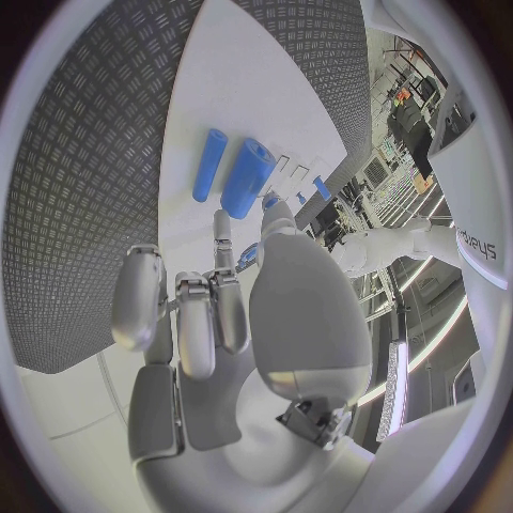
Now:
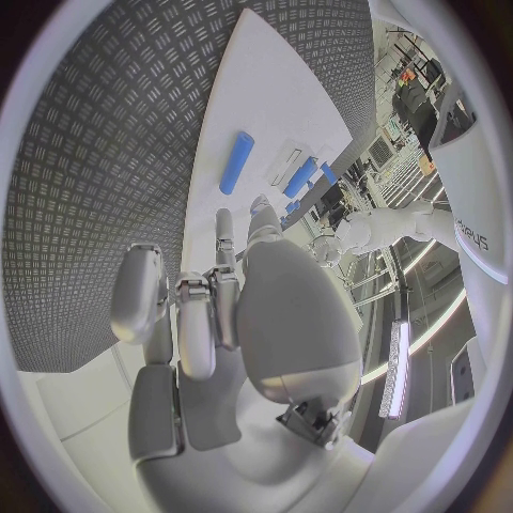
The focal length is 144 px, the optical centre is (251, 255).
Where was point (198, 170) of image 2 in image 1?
[166, 172]
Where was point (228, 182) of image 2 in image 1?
[201, 187]
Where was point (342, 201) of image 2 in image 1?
[338, 220]
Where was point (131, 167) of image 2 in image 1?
[93, 165]
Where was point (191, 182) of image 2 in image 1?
[160, 186]
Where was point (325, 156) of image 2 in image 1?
[318, 169]
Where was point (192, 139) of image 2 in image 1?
[157, 136]
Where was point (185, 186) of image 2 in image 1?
[154, 190]
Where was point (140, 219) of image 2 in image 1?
[107, 223]
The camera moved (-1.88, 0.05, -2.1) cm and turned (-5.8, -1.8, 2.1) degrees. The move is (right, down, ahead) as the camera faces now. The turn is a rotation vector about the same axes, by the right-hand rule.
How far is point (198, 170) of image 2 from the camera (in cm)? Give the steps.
Match in image 1: (166, 172)
Lens distortion: too large to triangulate
Estimated depth ≈ 10.9 cm
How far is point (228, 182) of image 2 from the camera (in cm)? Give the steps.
Match in image 1: (201, 187)
Lens distortion: too large to triangulate
Estimated depth ≈ 12.4 cm
